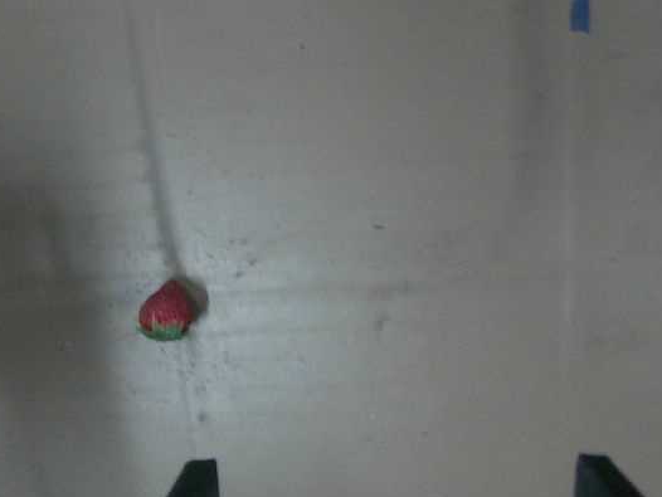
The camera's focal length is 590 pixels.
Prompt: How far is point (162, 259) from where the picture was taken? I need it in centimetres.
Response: 37.4cm

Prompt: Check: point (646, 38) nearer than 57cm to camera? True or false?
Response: true

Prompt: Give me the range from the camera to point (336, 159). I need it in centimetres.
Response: 34.8cm

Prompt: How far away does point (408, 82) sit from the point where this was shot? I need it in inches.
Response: 13.1in

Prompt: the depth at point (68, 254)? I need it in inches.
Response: 15.0in

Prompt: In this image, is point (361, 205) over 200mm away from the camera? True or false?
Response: true

